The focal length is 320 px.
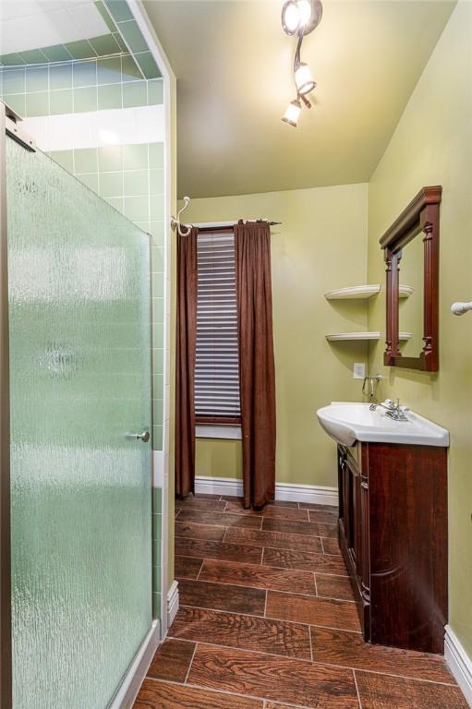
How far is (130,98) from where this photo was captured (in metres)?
1.45

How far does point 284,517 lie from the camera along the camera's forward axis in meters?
2.47

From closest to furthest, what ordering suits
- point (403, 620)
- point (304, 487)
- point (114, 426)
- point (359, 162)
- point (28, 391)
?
1. point (28, 391)
2. point (114, 426)
3. point (403, 620)
4. point (359, 162)
5. point (304, 487)

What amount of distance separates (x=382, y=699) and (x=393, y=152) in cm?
269

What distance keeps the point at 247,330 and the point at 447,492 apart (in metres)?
1.69

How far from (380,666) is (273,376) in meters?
1.73

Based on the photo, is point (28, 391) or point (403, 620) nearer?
point (28, 391)

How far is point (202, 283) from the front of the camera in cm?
281

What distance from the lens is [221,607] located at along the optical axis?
1600 mm

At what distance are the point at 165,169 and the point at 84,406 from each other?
1.08 meters

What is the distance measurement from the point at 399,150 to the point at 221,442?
96.7 inches

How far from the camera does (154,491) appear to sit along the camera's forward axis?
144 cm

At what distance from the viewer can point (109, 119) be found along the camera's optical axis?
147 centimetres

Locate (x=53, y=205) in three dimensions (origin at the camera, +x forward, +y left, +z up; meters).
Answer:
(0.83, 0.47, 0.38)

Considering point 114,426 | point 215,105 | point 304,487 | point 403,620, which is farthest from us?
point 304,487

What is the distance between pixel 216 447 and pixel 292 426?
70cm

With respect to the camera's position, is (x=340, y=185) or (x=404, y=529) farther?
(x=340, y=185)

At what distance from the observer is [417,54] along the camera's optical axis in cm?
146

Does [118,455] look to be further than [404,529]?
No

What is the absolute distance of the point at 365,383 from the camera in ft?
8.33

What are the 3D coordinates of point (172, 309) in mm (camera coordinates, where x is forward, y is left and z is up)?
(1539, 305, 215)

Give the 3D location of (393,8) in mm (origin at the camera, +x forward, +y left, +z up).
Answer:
(1261, -620, 1358)

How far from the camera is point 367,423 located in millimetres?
1815
